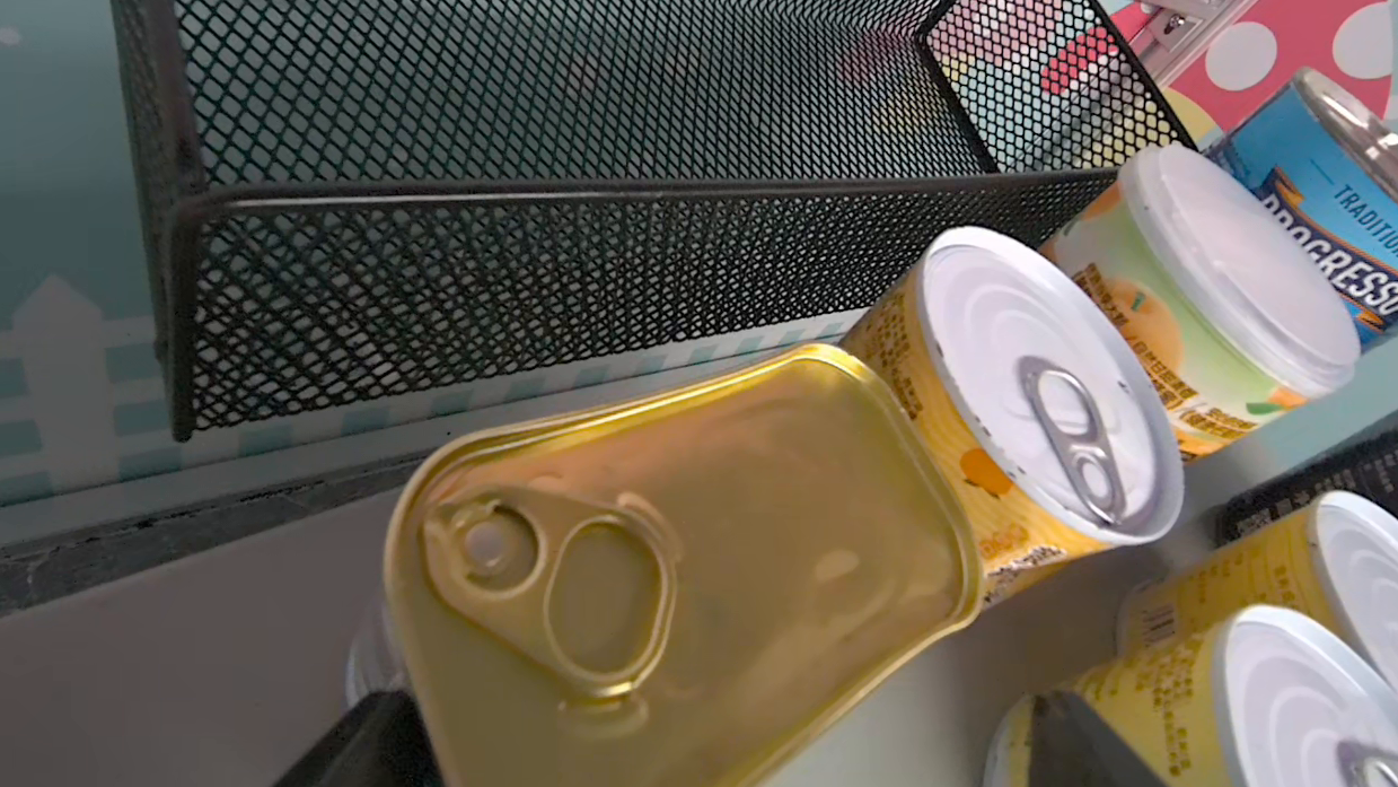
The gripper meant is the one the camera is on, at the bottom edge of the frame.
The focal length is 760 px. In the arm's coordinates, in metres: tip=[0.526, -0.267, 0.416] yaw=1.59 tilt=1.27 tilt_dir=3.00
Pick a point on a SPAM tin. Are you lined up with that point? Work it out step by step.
SPAM tin: at (675, 591)
Going straight down, the gripper lands at: (695, 751)
Error right in the image ≈ -0.005 m
Error up in the image ≈ 0.018 m
Image right, in the arm's axes = (cos(yaw), sin(yaw)) = (cos(1.59), sin(1.59)) = (-0.019, 1.000)
Image up, in the arm's axes = (-sin(yaw), cos(yaw)) = (-1.000, -0.019)
Move = error right × image right + error up × image up = -0.005 × (-0.019, 1.000) + 0.018 × (-1.000, -0.019) = (-0.018, -0.005) m
Target = tip + move = (0.526, -0.267) + (-0.018, -0.005) = (0.508, -0.272) m
Length of the move = √((-0.018)² + (-0.005)²) = 0.019 m
Lined up (within 0.02 m)? 0.019 < 0.02, so yes
